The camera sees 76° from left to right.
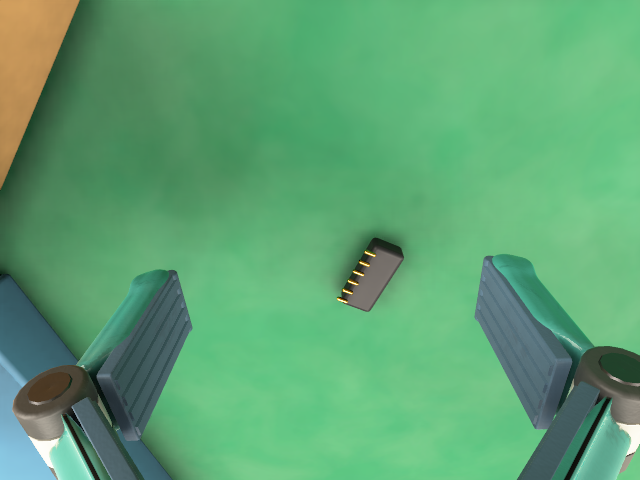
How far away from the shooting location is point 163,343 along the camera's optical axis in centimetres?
12.0

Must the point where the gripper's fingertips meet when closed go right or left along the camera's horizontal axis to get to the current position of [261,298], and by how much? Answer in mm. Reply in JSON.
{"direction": "left", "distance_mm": 30}

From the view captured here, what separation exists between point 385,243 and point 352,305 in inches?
1.21

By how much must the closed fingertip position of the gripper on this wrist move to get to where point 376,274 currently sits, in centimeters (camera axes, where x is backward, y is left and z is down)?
(-3.1, -2.0, -0.3)

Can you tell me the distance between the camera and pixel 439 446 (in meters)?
0.236

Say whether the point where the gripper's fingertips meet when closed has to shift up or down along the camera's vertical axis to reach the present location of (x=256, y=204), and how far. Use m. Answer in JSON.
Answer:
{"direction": "up", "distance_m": 0.031}

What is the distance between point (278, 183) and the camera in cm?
15.6

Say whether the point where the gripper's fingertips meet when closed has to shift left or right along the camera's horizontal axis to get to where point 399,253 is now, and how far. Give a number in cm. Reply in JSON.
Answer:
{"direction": "right", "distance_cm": 2.8}

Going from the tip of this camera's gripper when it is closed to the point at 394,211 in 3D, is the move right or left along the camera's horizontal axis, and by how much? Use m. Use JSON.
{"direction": "right", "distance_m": 0.026}

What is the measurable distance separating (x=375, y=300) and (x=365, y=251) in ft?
0.088

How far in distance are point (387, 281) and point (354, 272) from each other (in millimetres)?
16

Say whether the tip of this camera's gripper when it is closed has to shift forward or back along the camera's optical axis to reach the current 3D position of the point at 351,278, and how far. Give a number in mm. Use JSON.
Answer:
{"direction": "forward", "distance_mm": 37}

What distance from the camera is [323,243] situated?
169 millimetres

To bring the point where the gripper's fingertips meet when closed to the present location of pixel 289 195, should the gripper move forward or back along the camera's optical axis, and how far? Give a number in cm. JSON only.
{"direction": "forward", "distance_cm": 2.3}

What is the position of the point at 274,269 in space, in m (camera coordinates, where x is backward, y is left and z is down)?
(-0.176, 0.020, 0.013)

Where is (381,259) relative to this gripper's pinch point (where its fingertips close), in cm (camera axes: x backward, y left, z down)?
(-2.7, -2.1, -0.9)

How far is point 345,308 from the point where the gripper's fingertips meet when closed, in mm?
54

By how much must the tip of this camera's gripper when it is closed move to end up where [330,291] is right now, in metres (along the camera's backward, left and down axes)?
(-0.046, -0.001, 0.006)

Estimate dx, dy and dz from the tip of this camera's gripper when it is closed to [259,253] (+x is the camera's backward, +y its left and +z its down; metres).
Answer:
(-0.037, 0.029, -0.011)

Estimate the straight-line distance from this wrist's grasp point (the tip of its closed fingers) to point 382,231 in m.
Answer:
0.043
